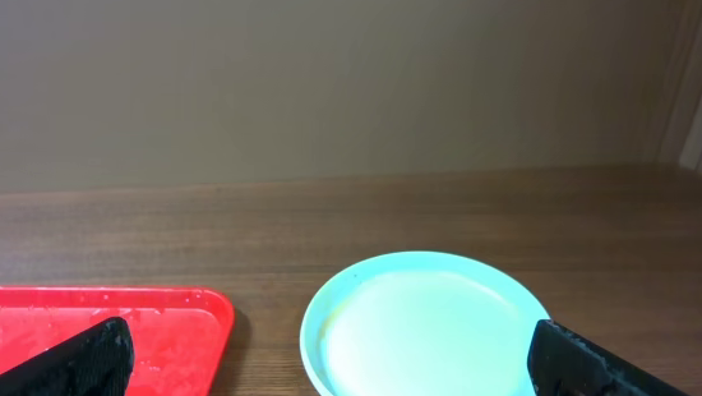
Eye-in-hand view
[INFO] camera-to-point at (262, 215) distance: 526 mm
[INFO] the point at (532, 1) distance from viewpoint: 529 mm
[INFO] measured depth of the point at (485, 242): 460 mm
